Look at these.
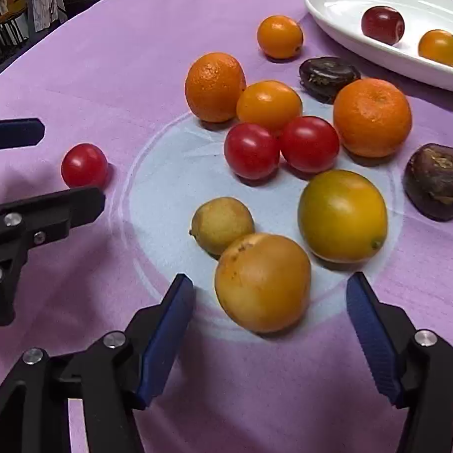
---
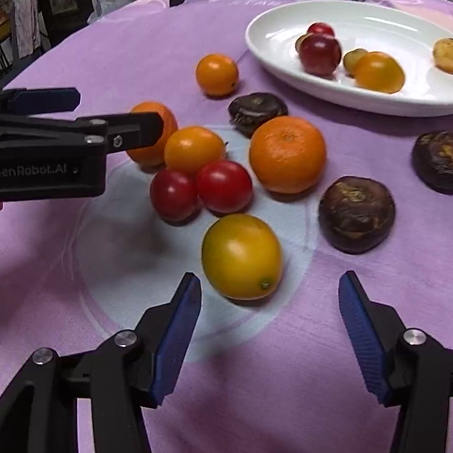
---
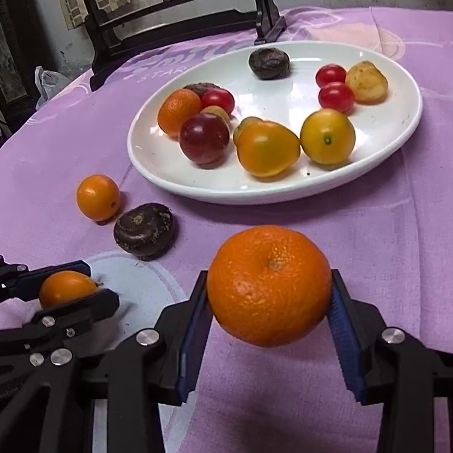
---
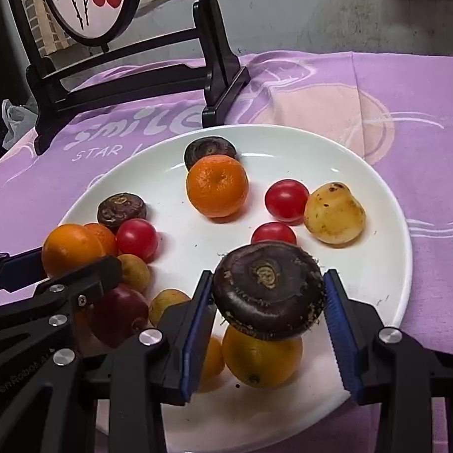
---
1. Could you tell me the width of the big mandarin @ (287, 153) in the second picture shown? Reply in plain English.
That'd be about 0.043 m.
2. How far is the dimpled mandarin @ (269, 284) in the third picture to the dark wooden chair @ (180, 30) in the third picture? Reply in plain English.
Somewhere around 0.511 m.
